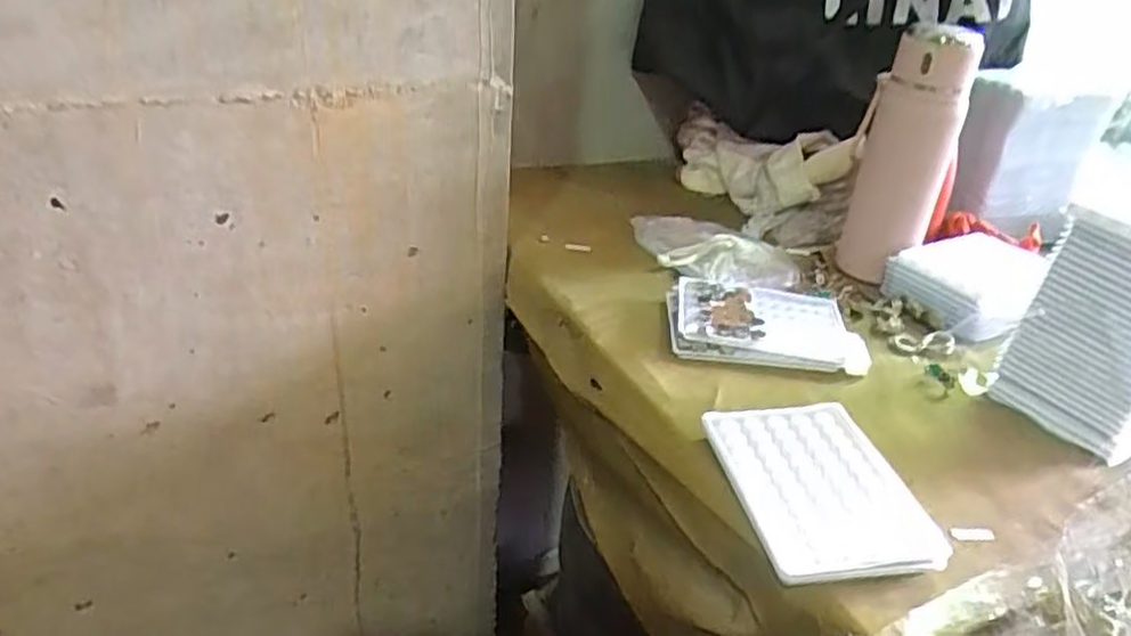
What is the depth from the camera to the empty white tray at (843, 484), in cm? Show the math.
Opposite edges: (703, 414), (946, 565)
Actual span parallel to the image plane ≈ 16.7 cm
Span in pixels = √((946 - 703)² + (565 - 414)²) = 286 px
Focal length ≈ 790 px
Depth = focal length · actual span / span in pixels = 790 · 16.7 / 286 = 46.1 cm
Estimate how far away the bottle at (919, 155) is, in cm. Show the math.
Opposite edges: (941, 25), (873, 283)
Actual span parallel to the image plane ≈ 24.0 cm
Span in pixels = √((941 - 873)² + (283 - 25)²) = 267 px
Depth = focal length · actual span / span in pixels = 790 · 24.0 / 267 = 71.0 cm
